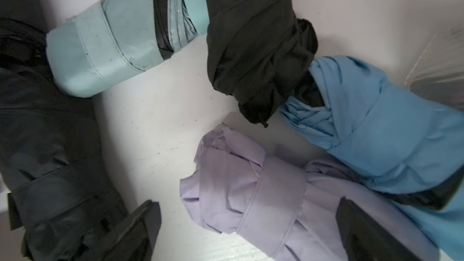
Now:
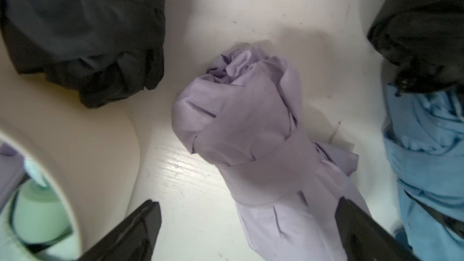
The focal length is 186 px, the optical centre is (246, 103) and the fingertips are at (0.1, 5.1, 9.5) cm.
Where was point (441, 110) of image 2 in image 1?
[300, 114]
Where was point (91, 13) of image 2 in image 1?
[57, 231]
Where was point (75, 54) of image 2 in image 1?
[56, 258]
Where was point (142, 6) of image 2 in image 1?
[83, 203]
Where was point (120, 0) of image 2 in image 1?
[70, 211]
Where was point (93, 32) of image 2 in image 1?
[60, 240]
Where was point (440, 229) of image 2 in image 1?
[416, 211]
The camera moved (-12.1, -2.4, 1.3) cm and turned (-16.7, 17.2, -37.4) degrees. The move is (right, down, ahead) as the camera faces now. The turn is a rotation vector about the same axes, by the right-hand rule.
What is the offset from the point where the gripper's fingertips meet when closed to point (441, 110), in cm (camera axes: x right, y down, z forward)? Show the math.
Same point in image 1: (300, 114)
Lens distortion: small
With the camera's turn undone = (300, 114) rotated by (16.7, -17.2, 37.4) degrees = (246, 76)
Parallax in x = 246 - 441 = -195 px
Pixels from centre = 246 - 246 = 0 px
Depth = (focal length * move right - pixels from centre * move ahead) / parallax = (186 * (-12.1) - 0 * 1.3) / (-195) = (-2250.6 - 0) / (-195) = -2250.6 / (-195) = 11.5 cm
Right of the camera: about 12.2 cm
Down from the camera: about 0.5 cm
From the fingertips = (right, down, depth) - fingertips = (12.2, 0.5, 11.5) - (0.1, 5.1, 9.5) = (12.1, -4.6, 2.0) cm
Between the fingers? no
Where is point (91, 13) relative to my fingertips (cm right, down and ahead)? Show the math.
Same point in image 1: (57, 231)
Lens distortion: small
With the camera's turn undone = (57, 231) rotated by (16.7, -17.2, 37.4) degrees = (-140, -6)
Parallax in x = -140 - 91 = -231 px
Pixels from centre = -140 - 246 = -386 px
Depth = (focal length * move right - pixels from centre * move ahead) / parallax = (186 * (-12.1) - (-386) * 1.3) / (-231) = (-2250.6 - (-501.8)) / (-231) = -1748.8 / (-231) = 7.6 cm
Right of the camera: about -6.4 cm
Down from the camera: about -3.4 cm
From the fingertips = (right, down, depth) - fingertips = (-6.4, -3.4, 7.6) - (0.1, 5.1, 9.5) = (-6.5, -8.5, -1.9) cm
Between the fingers? no
